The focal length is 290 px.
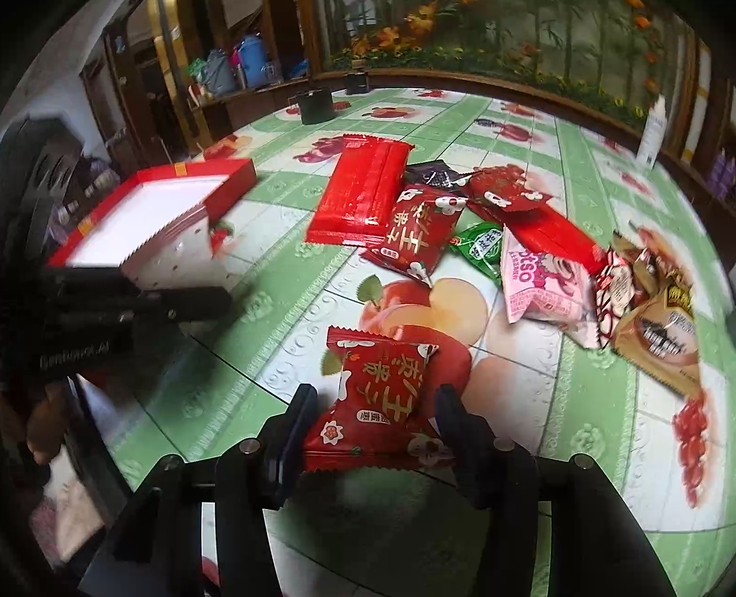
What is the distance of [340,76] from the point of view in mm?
1109

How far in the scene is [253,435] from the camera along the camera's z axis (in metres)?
0.12

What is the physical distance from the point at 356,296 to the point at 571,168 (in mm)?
332

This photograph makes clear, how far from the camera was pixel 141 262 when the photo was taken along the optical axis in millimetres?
107

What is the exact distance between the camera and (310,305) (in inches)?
6.44

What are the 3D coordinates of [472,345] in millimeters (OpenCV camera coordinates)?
(53, 23, 138)

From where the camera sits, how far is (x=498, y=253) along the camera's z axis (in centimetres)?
16.0

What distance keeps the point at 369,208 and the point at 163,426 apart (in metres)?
0.19

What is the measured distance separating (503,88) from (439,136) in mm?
963

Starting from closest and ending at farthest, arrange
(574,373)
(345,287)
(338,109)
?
(574,373)
(345,287)
(338,109)

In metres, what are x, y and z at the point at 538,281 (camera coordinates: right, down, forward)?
(0.081, -0.009, 0.120)

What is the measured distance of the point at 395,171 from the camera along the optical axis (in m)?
0.20

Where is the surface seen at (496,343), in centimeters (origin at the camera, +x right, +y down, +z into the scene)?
(6.7, 2.3, 13.7)

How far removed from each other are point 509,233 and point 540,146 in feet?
0.98

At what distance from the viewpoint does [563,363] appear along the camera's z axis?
12.4 centimetres

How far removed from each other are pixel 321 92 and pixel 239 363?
0.43 metres

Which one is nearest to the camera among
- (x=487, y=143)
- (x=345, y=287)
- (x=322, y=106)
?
(x=345, y=287)

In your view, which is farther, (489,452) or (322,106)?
(322,106)

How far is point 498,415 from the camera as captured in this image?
4.47 inches

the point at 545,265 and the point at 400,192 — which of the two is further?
the point at 400,192

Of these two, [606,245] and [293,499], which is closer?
[293,499]

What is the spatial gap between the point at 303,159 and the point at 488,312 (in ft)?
0.89

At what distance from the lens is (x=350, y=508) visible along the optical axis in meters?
0.10
